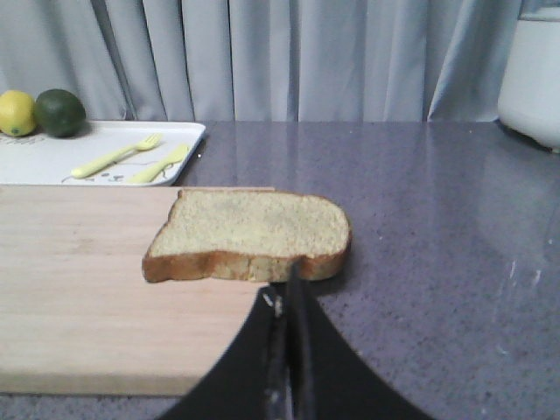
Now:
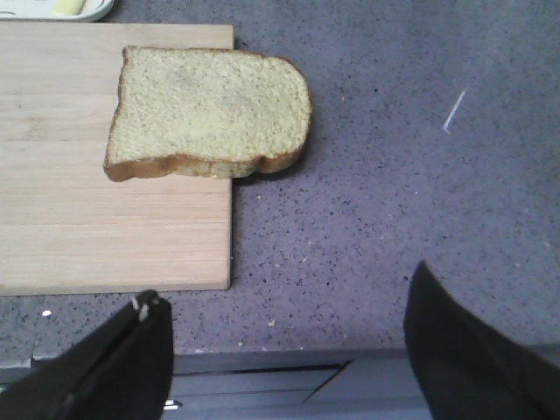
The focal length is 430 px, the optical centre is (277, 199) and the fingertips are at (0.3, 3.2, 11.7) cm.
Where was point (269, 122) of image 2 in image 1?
[309, 233]
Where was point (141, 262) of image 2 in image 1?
[162, 350]
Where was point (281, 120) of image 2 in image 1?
[321, 232]
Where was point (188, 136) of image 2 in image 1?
[229, 239]
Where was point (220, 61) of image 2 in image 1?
[263, 197]
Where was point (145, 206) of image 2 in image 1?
[177, 302]
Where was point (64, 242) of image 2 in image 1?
[82, 331]
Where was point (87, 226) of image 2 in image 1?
[112, 317]
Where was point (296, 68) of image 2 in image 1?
[333, 202]
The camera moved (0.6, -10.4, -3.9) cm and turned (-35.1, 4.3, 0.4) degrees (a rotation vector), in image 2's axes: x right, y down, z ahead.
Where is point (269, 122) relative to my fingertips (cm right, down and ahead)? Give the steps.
In image 1: (309, 233)
Lens distortion: small
With the camera's turn undone = (309, 233) rotated by (35.1, -4.3, -0.4) degrees = (277, -55)
Parallax in y = -55 − 122 = -177 px
Pixels from centre = -55 − 199 = -254 px
Depth = (focal length × move down − pixels from centre × move ahead) ÷ parallax = (430 × (-10.4) − (-254) × (-3.9)) ÷ (-177) = (-4472 − 990.6) ÷ (-177) = -5462.6 ÷ (-177) = 30.9 cm
Right of the camera = (x − centre x) × depth ÷ focal length = (269 − 277) × 30.9 ÷ 430 = -0.6 cm
Down from the camera = (y − centre y) × depth ÷ focal length = (122 − 199) × 30.9 ÷ 430 = -5.5 cm
Offset = (right, down, depth) − fingertips = (-0.6, -5.5, 30.9) − (0.3, 3.2, 11.7) = (-0.9, -8.7, 19.2) cm
Would closing now pinch that exact spot? no
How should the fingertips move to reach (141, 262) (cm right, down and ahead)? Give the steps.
In image 1: (162, 350)
Lens distortion: small
With the camera's turn undone = (162, 350) rotated by (35.1, -4.3, -0.4) degrees = (129, 79)
Parallax in y = 79 − 262 = -183 px
Pixels from centre = 79 − 199 = -120 px
Depth = (focal length × move down − pixels from centre × move ahead) ÷ parallax = (430 × (-10.4) − (-120) × (-3.9)) ÷ (-183) = (-4472 − 468) ÷ (-183) = -4940 ÷ (-183) = 27.0 cm
Right of the camera = (x − centre x) × depth ÷ focal length = (141 − 277) × 27.0 ÷ 430 = -8.5 cm
Down from the camera = (y − centre y) × depth ÷ focal length = (262 − 199) × 27.0 ÷ 430 = 4.0 cm
Offset = (right, down, depth) − fingertips = (-8.5, 4.0, 27.0) − (0.3, 3.2, 11.7) = (-8.8, 0.8, 15.3) cm
Would closing now pinch that exact spot? no
